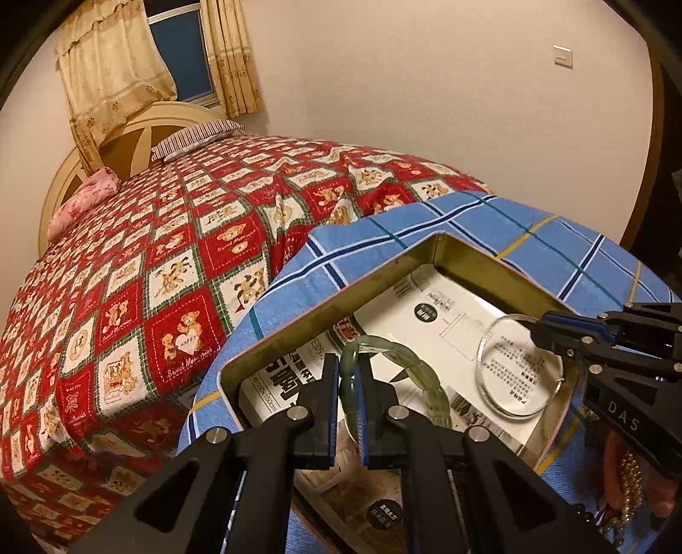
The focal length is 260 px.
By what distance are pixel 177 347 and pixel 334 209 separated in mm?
245

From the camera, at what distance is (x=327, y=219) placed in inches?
13.12

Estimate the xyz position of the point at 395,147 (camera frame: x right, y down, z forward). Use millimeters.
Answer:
(334, -942, 1477)

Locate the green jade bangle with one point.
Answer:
(400, 353)

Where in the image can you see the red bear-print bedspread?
[170, 264]

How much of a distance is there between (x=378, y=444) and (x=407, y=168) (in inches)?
18.76

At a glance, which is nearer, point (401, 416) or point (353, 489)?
point (401, 416)

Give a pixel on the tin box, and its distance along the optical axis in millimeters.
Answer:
(294,328), 153 millimeters

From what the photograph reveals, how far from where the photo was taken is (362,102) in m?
1.42

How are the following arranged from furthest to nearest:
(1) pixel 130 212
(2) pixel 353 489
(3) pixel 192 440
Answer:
(1) pixel 130 212
(3) pixel 192 440
(2) pixel 353 489

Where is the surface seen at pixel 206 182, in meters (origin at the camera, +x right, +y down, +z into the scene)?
(-0.378, -0.308, 0.609)

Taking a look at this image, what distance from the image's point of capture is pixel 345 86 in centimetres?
143.4

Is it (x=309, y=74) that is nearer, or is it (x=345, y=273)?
(x=345, y=273)

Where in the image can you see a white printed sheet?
[460, 307]

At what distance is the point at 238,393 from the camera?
0.14 m

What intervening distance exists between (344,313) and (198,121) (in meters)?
2.03

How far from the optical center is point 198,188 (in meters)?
0.58

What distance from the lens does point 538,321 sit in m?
0.13

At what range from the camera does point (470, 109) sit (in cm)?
94.4

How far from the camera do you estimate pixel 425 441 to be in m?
0.06

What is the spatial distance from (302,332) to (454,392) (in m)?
0.11
